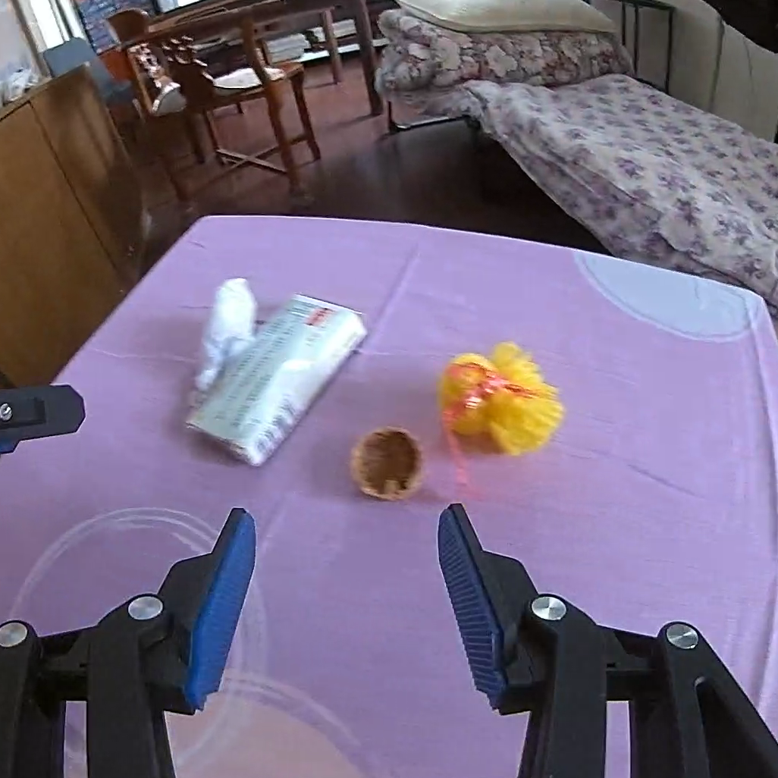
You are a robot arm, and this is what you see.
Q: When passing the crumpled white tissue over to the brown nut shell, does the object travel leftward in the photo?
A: no
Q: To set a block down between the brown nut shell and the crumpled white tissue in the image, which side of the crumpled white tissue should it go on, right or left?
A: right
